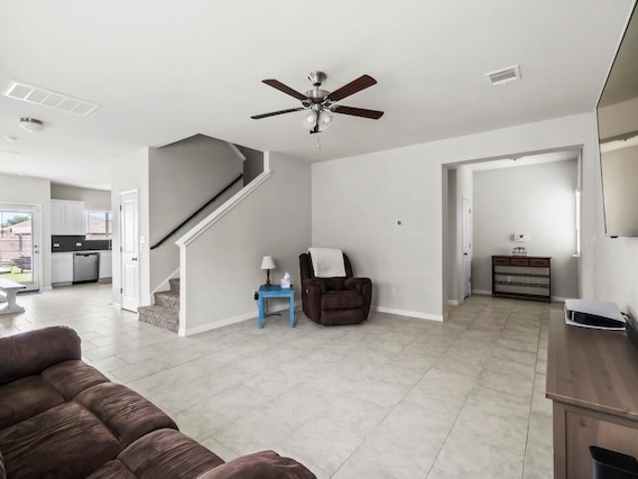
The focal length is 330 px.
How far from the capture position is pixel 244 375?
3000 mm

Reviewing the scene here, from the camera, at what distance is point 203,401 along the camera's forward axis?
253cm

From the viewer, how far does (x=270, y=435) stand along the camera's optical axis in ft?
6.92

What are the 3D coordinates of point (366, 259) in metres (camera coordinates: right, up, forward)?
(0.79, -0.34, 5.66)

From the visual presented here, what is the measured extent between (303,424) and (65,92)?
3.55m

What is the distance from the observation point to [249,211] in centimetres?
506

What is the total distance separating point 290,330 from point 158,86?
10.4 ft

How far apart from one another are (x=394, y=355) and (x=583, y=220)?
2795 millimetres

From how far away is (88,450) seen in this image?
1.25m

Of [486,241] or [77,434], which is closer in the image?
[77,434]

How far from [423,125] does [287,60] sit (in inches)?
86.7

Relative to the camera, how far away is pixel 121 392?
5.44 feet

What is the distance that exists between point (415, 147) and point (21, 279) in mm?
9011

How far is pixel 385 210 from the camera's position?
5.42m

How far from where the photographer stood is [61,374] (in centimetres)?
186

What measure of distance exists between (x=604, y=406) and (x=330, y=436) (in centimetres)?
149

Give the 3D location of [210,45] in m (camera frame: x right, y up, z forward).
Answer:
(-0.77, 1.37, 2.33)

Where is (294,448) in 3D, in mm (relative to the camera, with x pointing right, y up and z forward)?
(-151, -1257, 1995)

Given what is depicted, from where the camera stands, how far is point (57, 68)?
2609 millimetres

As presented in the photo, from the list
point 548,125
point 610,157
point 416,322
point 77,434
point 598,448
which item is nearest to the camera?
point 598,448

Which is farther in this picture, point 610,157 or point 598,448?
point 610,157

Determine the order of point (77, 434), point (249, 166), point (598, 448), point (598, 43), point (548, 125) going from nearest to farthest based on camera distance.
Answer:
1. point (598, 448)
2. point (77, 434)
3. point (598, 43)
4. point (548, 125)
5. point (249, 166)

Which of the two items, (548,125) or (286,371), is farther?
(548,125)
